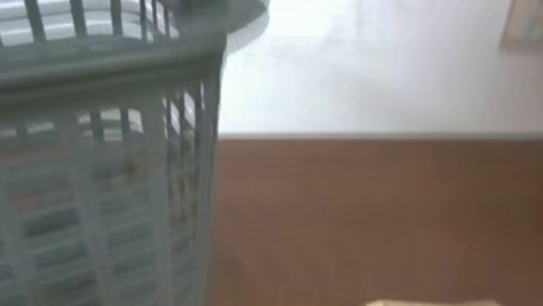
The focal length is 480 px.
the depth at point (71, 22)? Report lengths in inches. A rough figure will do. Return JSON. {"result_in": 17}
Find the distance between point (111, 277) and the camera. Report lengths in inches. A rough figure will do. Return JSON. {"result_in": 10}
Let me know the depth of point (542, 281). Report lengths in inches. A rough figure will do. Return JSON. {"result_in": 18}
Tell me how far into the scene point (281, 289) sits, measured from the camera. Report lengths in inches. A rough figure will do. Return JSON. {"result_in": 18}
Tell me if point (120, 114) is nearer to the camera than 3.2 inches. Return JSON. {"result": false}
